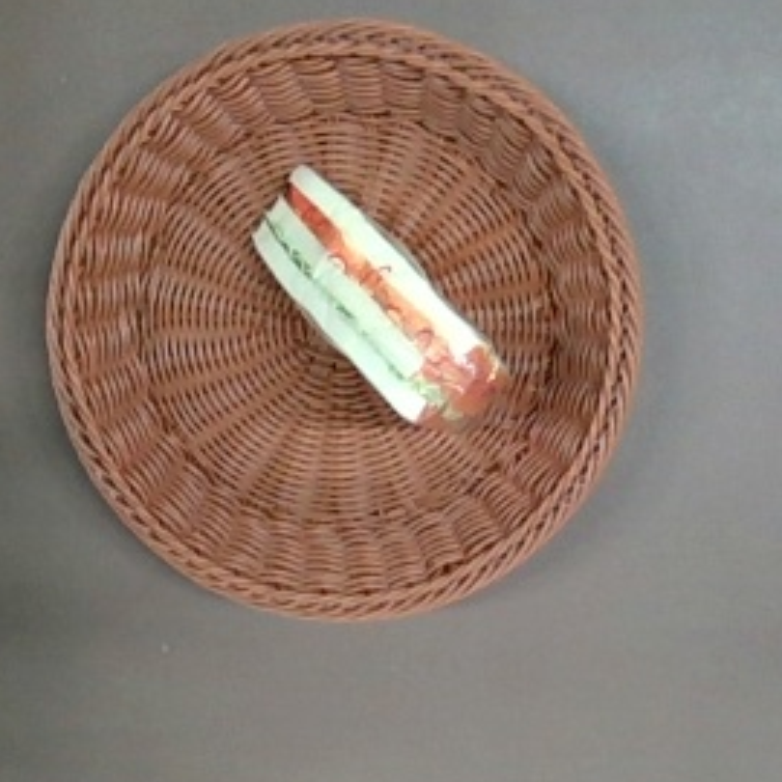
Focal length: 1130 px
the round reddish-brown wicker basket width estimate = 29.2 centimetres
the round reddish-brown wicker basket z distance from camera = 61.3 centimetres
